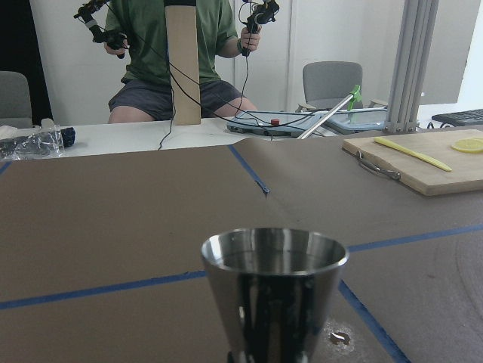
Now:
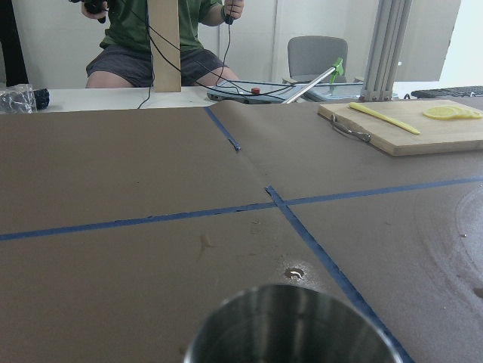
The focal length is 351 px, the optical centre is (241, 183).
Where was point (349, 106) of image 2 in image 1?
[374, 140]
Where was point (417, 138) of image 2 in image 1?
[449, 175]
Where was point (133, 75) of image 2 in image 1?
[153, 108]
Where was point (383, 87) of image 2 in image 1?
[406, 118]
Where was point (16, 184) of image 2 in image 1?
[52, 239]
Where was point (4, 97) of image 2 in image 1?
[33, 138]
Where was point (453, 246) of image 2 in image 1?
out of view
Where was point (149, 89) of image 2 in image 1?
[170, 123]
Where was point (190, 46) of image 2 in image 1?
[207, 78]
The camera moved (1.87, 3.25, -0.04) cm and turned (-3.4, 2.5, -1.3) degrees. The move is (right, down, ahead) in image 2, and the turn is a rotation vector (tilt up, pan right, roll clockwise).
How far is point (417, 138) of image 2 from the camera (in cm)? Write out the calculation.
Match in image 1: (449, 175)
Lens distortion: small
With the camera's turn undone = (449, 175) rotated by (3.4, -2.5, 1.3) degrees = (430, 159)
Disparity in y = 159 − 138 = 21 px
Pixels from centre = 159 − 183 = -24 px
Depth = (focal length × move down − pixels from centre × move ahead) ÷ disparity = (351 × 3.25 − (-24) × (-0.04)) ÷ 21 = (1140.75 − 0.96) ÷ 21 = 1139.79 ÷ 21 = 54.3 cm
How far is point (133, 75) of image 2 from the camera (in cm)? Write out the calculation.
Match in image 1: (153, 108)
Lens distortion: small
With the camera's turn undone = (153, 108) rotated by (3.4, -2.5, 1.3) degrees = (137, 83)
Disparity in y = 83 − 75 = 8 px, too small to triangulate
Depth by eye ≈ 143.4 cm
